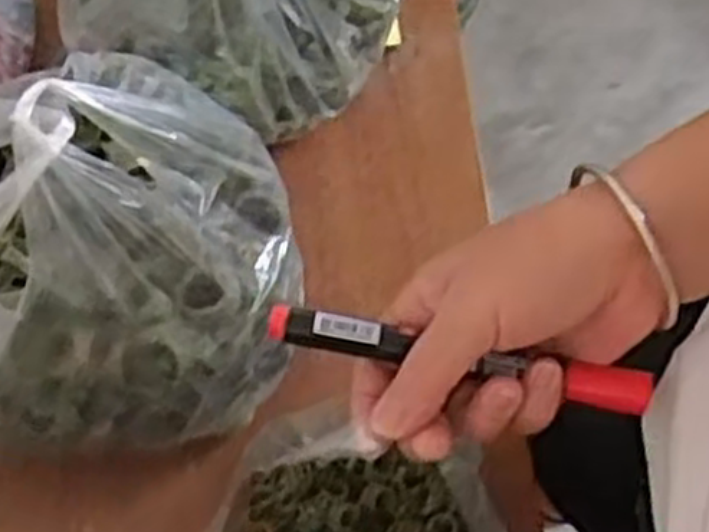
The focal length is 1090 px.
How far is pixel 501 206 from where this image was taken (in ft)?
4.570

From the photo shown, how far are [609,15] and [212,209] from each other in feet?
3.764

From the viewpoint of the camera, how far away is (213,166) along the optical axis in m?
0.478

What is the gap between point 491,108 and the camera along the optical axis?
4.809 feet

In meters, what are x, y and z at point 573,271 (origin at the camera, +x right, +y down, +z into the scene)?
(0.074, 0.001, 0.395)

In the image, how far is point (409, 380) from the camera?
1.361ft

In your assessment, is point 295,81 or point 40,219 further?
point 295,81

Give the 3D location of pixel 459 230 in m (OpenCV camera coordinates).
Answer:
(0.055, -0.020, 0.609)

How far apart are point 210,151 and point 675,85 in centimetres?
114.7

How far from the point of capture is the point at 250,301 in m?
0.487

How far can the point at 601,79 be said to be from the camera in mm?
1499

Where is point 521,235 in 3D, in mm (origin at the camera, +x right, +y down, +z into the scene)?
(58, -11, 406)

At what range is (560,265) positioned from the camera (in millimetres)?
396

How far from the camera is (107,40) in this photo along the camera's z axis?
570mm

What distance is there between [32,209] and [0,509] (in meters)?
0.189

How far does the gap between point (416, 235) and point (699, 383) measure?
215 mm

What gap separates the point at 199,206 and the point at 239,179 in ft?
0.083

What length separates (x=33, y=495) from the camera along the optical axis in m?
0.535

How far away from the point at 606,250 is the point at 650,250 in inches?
0.72
